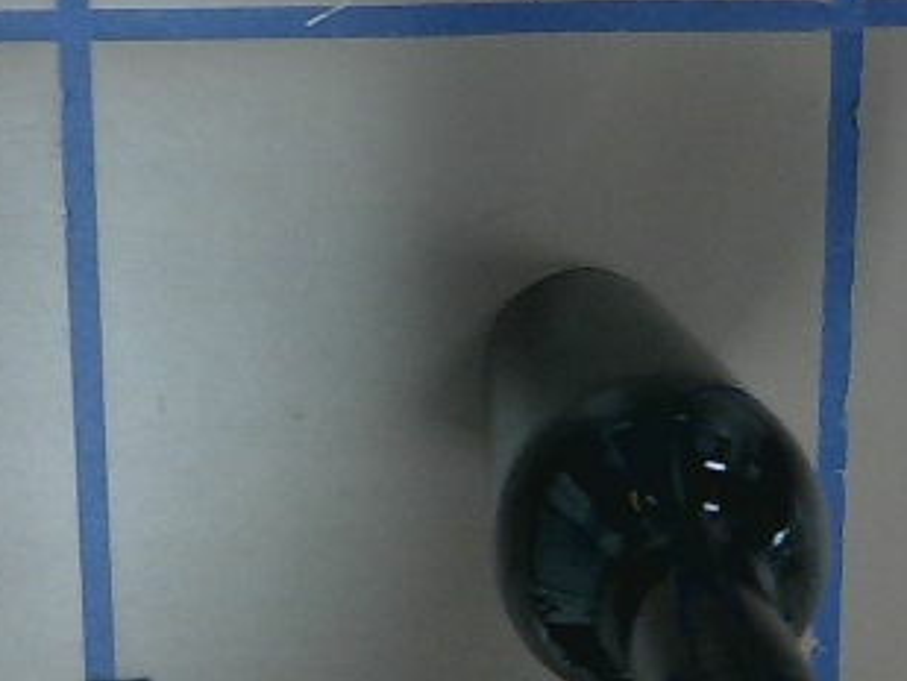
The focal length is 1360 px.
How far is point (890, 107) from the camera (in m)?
0.429
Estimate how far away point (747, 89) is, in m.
0.428
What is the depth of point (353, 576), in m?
0.448
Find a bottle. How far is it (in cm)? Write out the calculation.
Position in the image: (661, 523)
Endpoints: (509, 605), (823, 557)
Apparent size = sqrt((823 - 509)^2 + (605 - 557)^2) = 318 px
Real size: about 6.6 cm
Distance from the camera = focal length * real size / apparent size = 1360 * 6.6 / 318 = 28.2 cm
